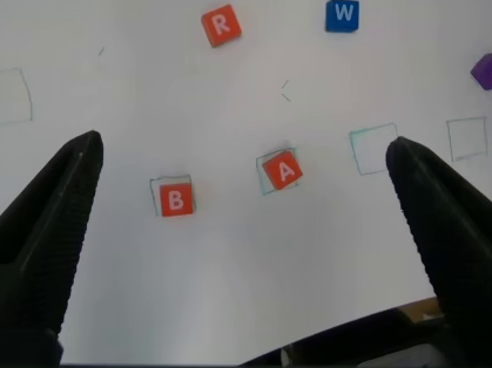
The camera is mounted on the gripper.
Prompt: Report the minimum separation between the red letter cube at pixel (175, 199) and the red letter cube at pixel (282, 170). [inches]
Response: 3.0 inches

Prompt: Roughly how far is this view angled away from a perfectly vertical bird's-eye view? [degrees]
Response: 17°

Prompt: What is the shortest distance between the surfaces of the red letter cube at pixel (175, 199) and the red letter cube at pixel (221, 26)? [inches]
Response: 5.3 inches

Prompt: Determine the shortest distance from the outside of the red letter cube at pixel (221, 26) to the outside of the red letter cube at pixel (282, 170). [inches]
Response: 4.8 inches

